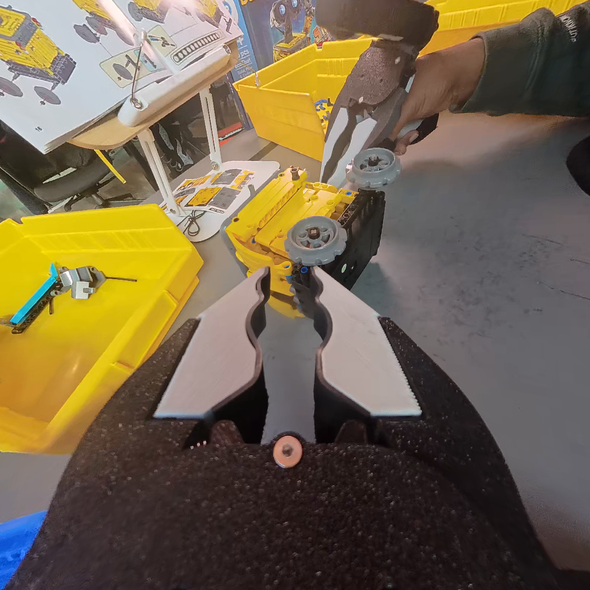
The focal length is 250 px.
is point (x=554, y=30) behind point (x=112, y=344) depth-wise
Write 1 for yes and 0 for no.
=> 1
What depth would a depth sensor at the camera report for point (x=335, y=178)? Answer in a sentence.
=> The depth is 0.308 meters.
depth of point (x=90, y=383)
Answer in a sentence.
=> The depth is 0.190 meters.
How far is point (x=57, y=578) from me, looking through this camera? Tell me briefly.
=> Maybe 0.038 meters.
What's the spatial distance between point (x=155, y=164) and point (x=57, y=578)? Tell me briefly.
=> Approximately 0.407 meters.
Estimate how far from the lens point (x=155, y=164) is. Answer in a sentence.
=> It's about 0.341 meters away.
